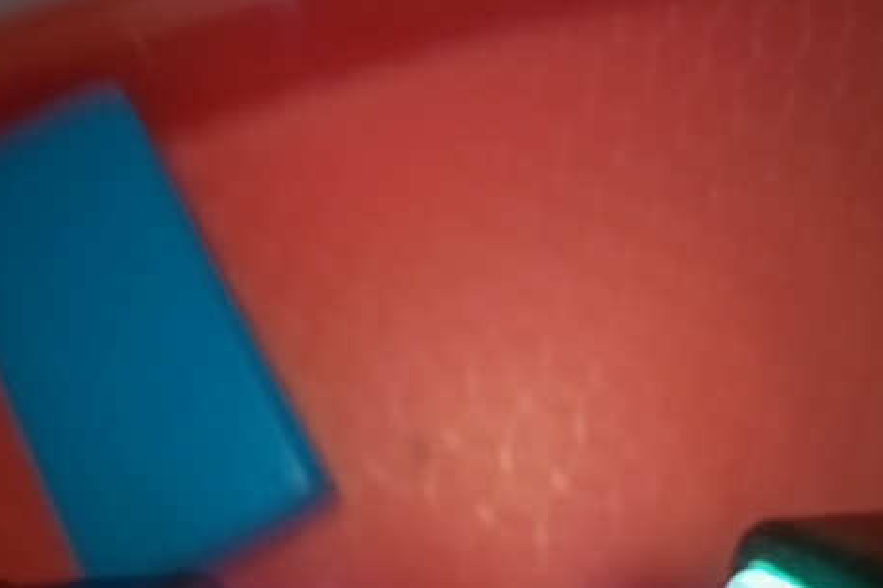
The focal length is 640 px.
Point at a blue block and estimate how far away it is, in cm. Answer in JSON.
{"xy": [120, 342], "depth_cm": 9.4}
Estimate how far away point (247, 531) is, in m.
0.091
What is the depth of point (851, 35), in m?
0.125
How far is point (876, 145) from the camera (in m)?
0.120
